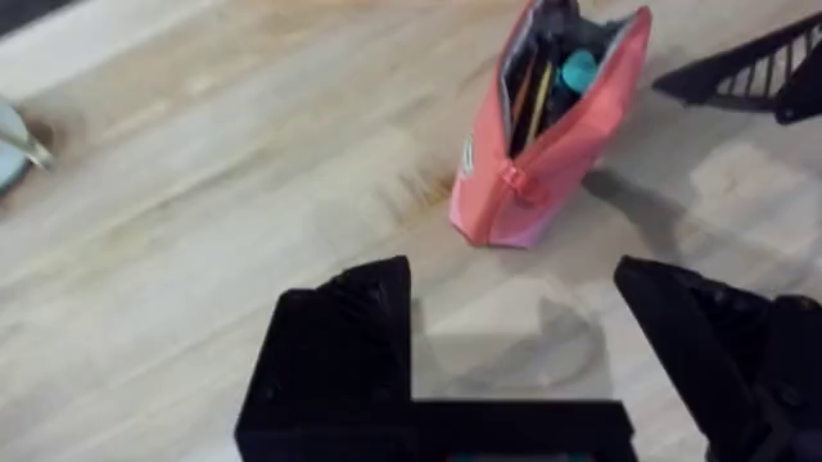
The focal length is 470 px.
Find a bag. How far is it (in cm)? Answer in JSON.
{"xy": [546, 143], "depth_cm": 33.8}
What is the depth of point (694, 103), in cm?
24.4
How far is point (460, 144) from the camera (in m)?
0.43
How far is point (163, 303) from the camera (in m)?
0.41
